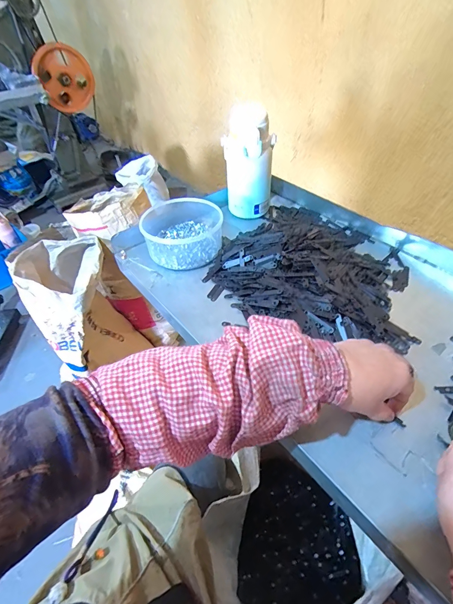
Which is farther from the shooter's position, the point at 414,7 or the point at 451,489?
the point at 414,7

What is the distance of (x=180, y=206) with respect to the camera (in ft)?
2.160

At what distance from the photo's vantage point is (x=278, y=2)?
134.2 centimetres

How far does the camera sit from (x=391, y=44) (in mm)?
1091

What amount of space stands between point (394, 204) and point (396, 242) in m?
0.873

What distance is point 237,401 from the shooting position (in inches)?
11.70

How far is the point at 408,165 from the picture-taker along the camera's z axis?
48.12 inches

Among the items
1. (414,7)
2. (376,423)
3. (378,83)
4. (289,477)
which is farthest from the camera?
(378,83)

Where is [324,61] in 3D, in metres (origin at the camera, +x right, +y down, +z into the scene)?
(0.388, -0.949, 1.293)

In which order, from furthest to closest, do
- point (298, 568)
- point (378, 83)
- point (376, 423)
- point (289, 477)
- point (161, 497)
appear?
point (378, 83) → point (289, 477) → point (298, 568) → point (161, 497) → point (376, 423)

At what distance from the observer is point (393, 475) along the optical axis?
0.329 m

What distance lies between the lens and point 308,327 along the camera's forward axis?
1.481 ft

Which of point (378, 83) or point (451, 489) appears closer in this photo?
point (451, 489)

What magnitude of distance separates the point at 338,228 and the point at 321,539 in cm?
61.9

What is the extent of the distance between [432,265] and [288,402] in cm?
42.2

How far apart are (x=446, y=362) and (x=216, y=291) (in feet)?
1.113

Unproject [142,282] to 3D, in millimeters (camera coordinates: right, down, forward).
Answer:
(-149, -36, 583)

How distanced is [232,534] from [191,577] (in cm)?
19.0

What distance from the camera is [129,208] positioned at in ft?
4.310

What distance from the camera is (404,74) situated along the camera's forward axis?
1.095 meters

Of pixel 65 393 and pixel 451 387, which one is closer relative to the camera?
pixel 65 393

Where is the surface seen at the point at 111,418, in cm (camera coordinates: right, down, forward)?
(-9.7, 9.8, 27.7)

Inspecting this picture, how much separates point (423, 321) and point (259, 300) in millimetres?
239
